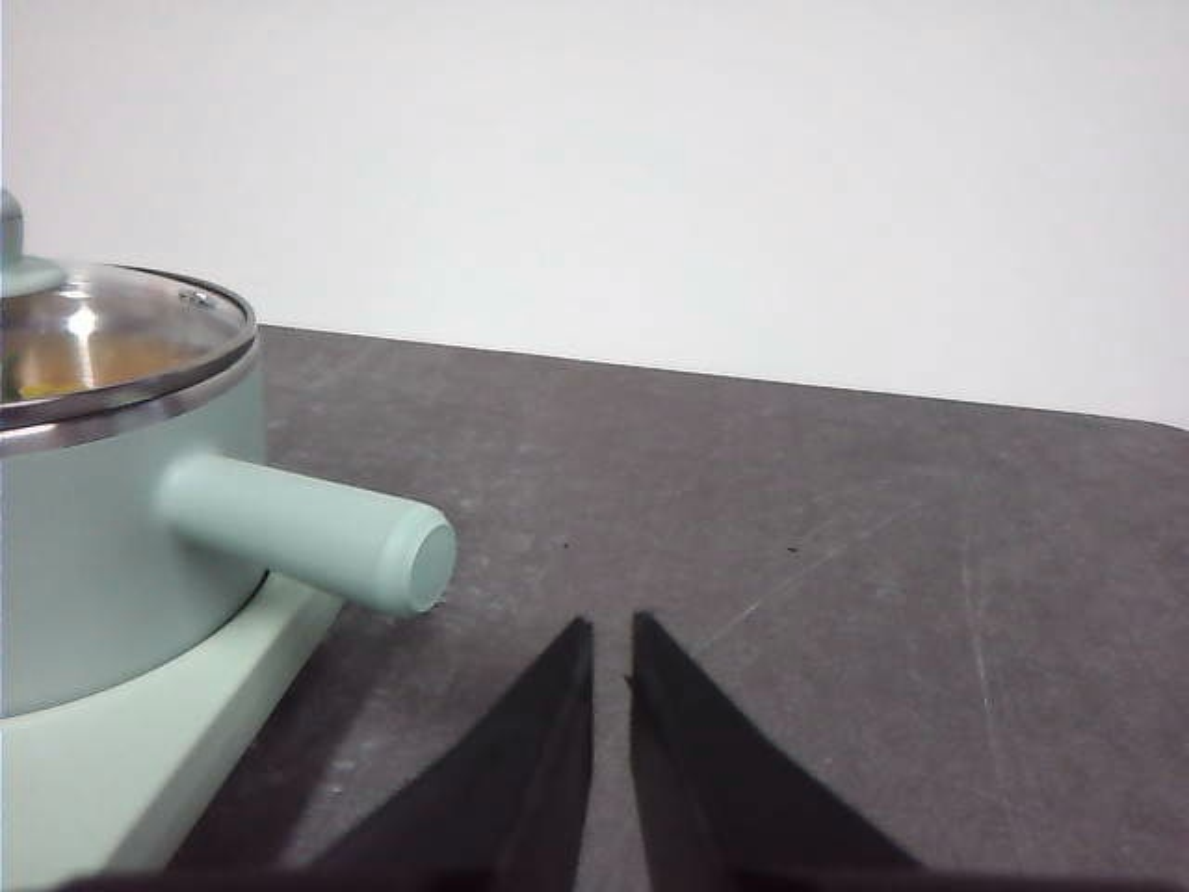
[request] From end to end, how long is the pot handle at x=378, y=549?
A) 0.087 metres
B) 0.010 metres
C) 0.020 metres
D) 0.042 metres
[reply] A
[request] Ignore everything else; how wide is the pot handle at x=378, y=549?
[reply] 0.027 metres
